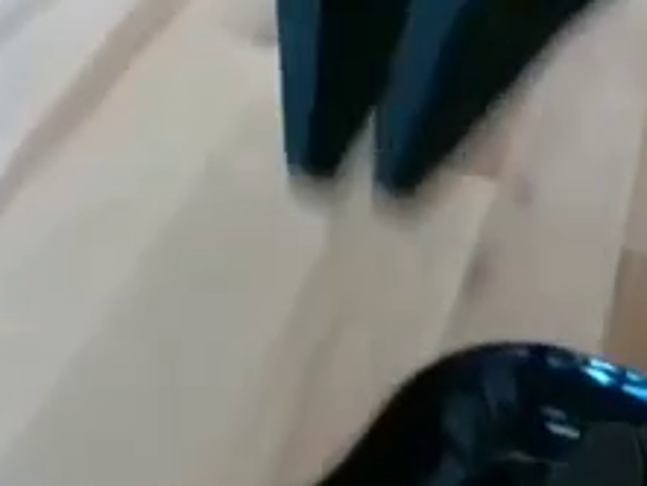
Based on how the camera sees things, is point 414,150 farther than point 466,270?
No

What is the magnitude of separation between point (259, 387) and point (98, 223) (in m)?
0.080

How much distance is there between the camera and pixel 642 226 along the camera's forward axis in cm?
29.5

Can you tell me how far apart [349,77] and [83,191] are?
0.148 meters

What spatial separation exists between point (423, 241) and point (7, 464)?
0.126m

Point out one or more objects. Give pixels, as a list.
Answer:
- plate (455, 449)

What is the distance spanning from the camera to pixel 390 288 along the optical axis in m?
0.279

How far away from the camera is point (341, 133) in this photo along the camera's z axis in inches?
7.30

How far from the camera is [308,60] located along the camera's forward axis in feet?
0.598

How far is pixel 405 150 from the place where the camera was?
168 mm

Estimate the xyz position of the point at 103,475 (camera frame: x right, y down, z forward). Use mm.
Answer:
(-50, 55, 240)

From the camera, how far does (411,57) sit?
0.552 feet

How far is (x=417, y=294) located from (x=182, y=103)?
0.116 m

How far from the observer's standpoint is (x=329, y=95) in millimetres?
184

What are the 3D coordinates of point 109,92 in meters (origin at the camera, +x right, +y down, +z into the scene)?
(-0.068, -0.050, 0.350)

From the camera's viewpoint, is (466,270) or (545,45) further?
(466,270)

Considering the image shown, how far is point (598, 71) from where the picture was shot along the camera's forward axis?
1.167ft

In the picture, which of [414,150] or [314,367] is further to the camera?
[314,367]
